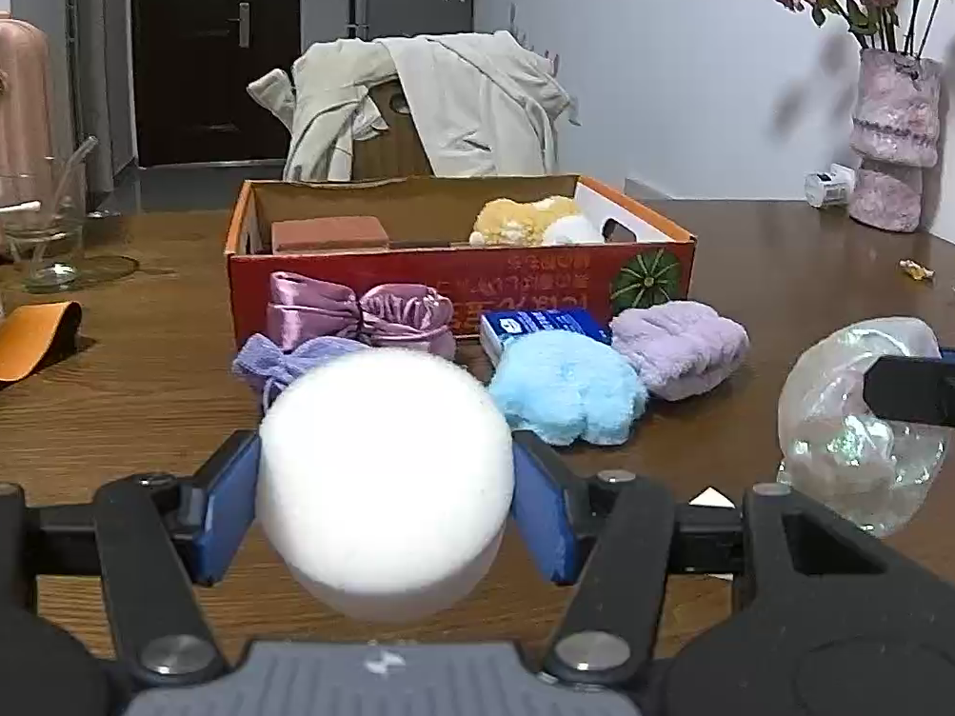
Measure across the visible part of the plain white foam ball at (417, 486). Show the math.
Real span ~ 4.9 cm
Edge pixels: (259, 480), (513, 490)
Span in pixels = sqrt((513 - 259)**2 + (490 - 480)**2) = 254 px
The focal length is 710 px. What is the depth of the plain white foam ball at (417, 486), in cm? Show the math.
Depth = focal length * real span / span in pixels = 710 * 4.9 / 254 = 13.7 cm
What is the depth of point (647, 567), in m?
0.075
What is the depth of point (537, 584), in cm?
26.6
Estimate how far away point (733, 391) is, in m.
0.410
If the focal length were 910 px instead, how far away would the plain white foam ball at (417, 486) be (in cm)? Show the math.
Depth = focal length * real span / span in pixels = 910 * 4.9 / 254 = 17.6 cm
